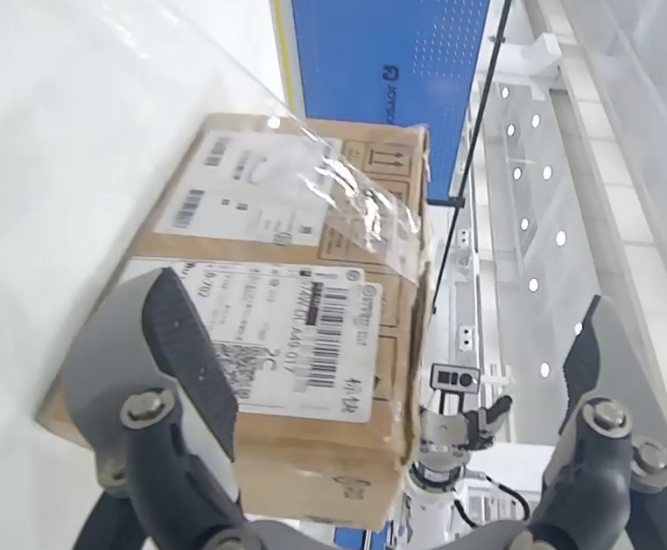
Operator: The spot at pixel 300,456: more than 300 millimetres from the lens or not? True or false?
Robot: false
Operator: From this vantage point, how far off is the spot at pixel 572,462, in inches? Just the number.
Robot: 2.8
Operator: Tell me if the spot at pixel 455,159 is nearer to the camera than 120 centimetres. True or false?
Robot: false
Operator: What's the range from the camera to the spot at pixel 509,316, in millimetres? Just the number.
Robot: 6889
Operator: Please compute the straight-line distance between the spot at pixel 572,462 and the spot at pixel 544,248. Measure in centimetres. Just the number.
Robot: 770.6
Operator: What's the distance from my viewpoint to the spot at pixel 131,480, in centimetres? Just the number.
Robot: 7.4
